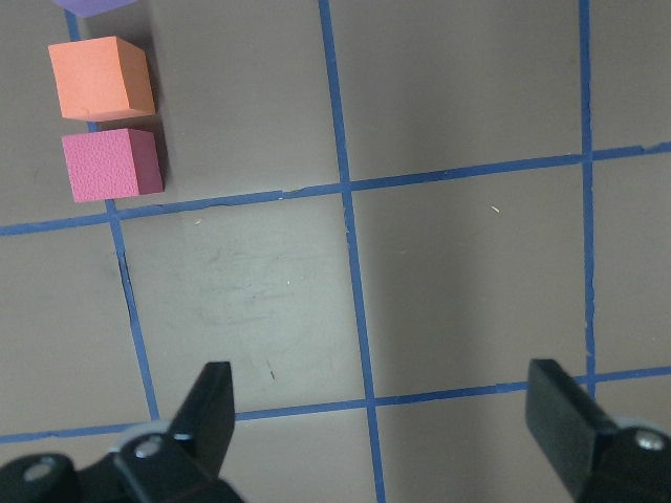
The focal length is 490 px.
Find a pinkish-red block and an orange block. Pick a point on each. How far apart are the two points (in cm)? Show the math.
Pinkish-red block: at (112, 165), depth ≈ 43.1 cm
Orange block: at (101, 73), depth ≈ 41.9 cm
Gap in the image plane ≈ 7.7 cm
Depth gap = 43.1 - 41.9 = 1.2 cm
Total distance = sqrt(gap in the image plane^2 + depth gap^2) = sqrt(7.7^2 + 1.2^2) = 7.8 cm
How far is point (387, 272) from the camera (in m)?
0.508
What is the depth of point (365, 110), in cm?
47.5
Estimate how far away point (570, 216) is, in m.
0.494
